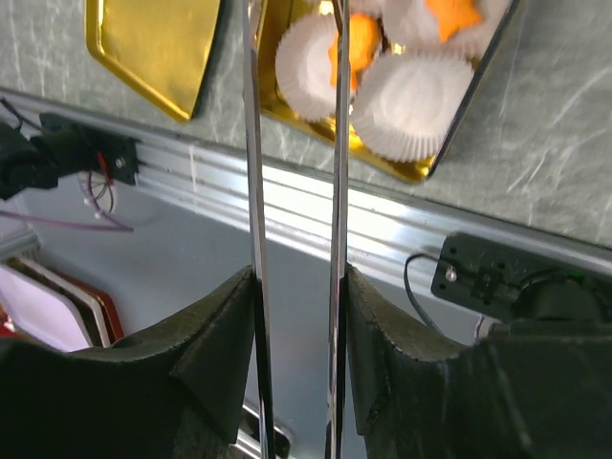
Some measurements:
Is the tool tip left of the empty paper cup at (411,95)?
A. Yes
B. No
A
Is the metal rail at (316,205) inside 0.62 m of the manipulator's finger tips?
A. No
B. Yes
B
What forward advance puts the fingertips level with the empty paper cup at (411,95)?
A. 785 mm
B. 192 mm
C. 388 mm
B
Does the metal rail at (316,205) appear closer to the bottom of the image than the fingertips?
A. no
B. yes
A
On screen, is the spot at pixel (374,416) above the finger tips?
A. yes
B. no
B
